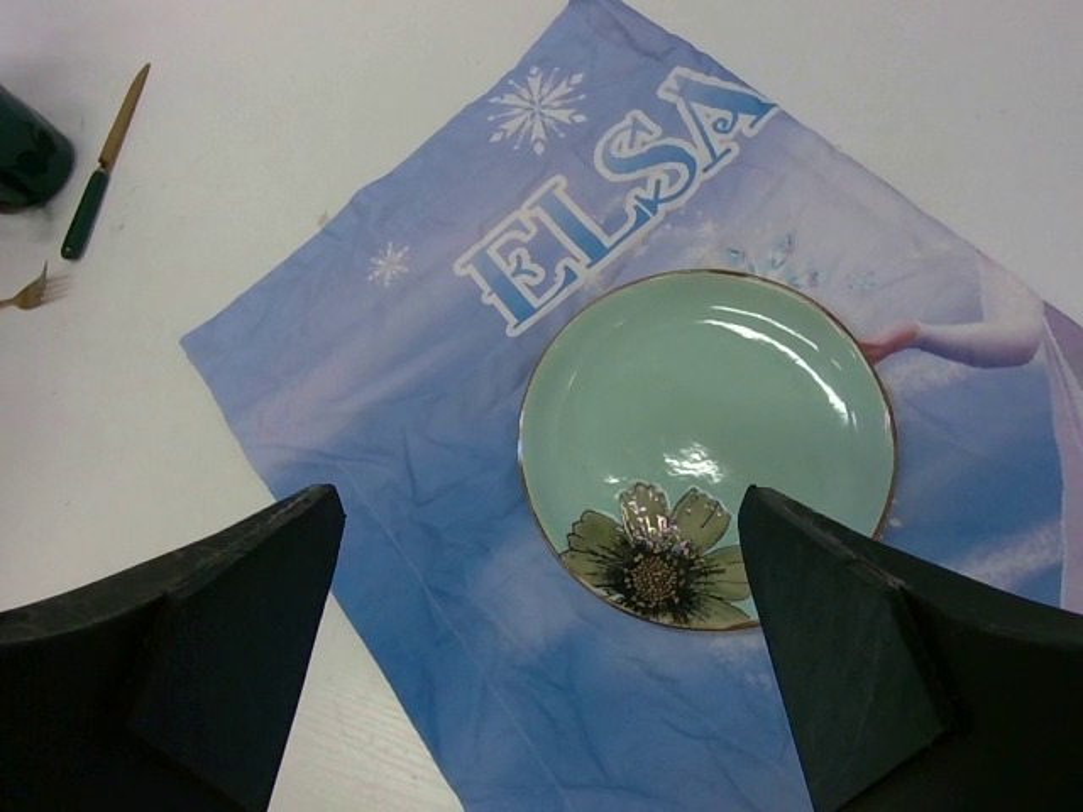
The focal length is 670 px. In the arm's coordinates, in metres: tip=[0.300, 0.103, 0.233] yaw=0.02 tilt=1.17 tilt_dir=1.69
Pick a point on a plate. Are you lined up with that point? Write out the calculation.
Plate: at (694, 388)
Going straight down, the gripper lands at: (638, 566)
Gap right in the picture ≈ 0.036 m
Gap up in the picture ≈ 0.098 m
Picture right, in the arm's axes = (cos(yaw), sin(yaw)) = (cos(0.02), sin(0.02)) = (1.000, 0.020)
Picture up, in the arm's axes = (-sin(yaw), cos(yaw)) = (-0.020, 1.000)
Move = gap right * picture right + gap up * picture up = 0.036 * (1.000, 0.020) + 0.098 * (-0.020, 1.000) = (0.034, 0.099) m
Target = tip + move = (0.300, 0.103) + (0.034, 0.099) = (0.334, 0.202) m
Distance to move = sqrt(0.034^2 + 0.099^2) = 0.105 m
Lined up (within 0.02 m)? 0.105 >= 0.02, so no
